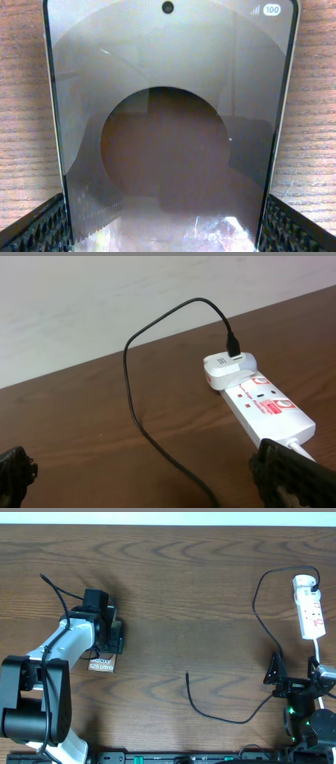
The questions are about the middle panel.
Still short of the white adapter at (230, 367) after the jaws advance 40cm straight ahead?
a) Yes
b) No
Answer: b) No
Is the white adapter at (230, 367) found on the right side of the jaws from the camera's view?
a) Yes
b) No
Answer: a) Yes
